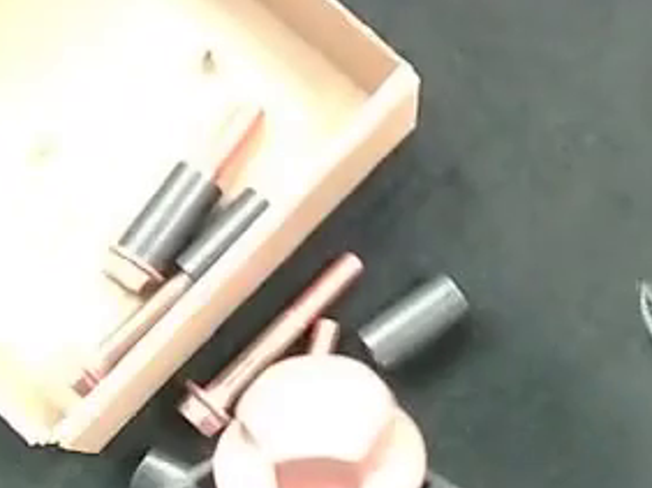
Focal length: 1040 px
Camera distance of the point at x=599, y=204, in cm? 34 centimeters
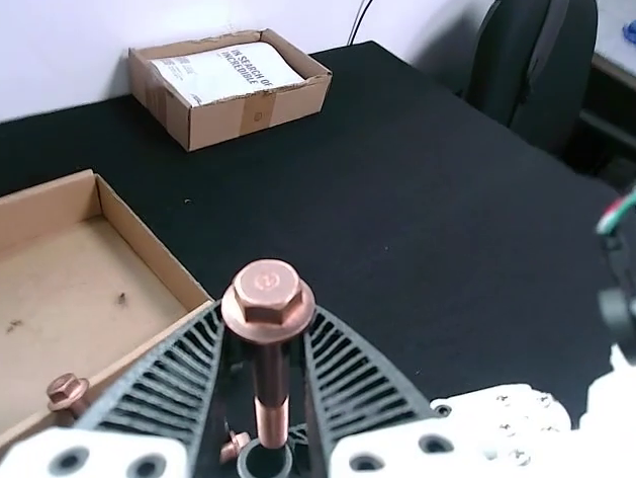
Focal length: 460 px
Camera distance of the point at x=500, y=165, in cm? 71 centimeters
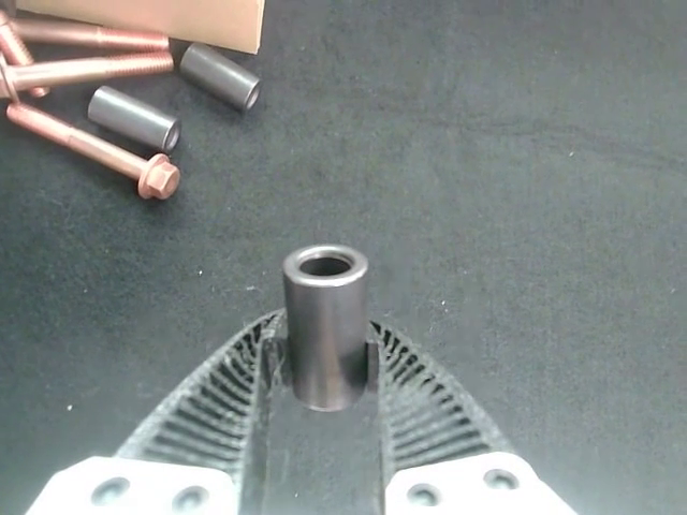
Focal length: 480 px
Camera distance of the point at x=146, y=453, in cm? 8 centimeters
